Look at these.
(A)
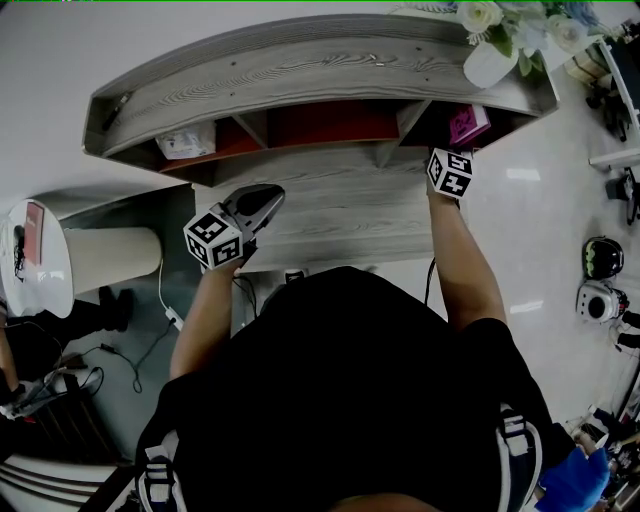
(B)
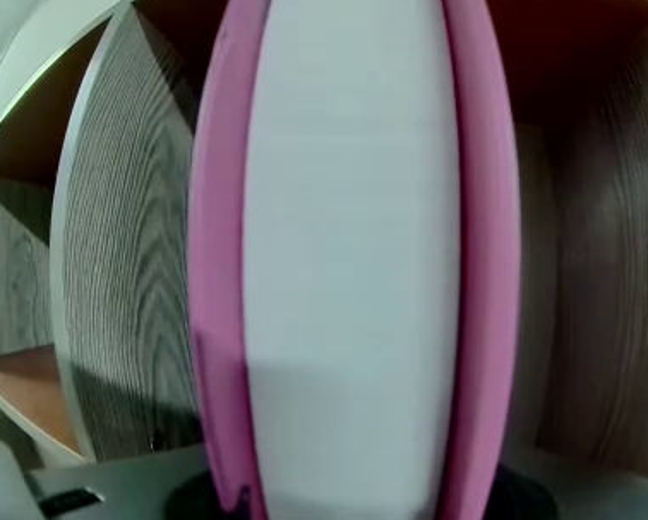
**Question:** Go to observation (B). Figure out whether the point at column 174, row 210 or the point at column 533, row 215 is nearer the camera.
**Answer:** The point at column 174, row 210.

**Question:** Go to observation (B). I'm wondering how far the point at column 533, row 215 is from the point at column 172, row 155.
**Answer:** 23.8 cm.

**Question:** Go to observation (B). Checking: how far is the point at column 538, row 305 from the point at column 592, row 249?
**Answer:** 5.8 cm.

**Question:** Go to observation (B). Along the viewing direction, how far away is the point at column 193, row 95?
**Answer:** 13.9 cm.

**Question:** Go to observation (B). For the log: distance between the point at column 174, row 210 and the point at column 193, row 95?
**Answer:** 7.2 cm.

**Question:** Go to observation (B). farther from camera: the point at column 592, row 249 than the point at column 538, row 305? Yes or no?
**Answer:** No.

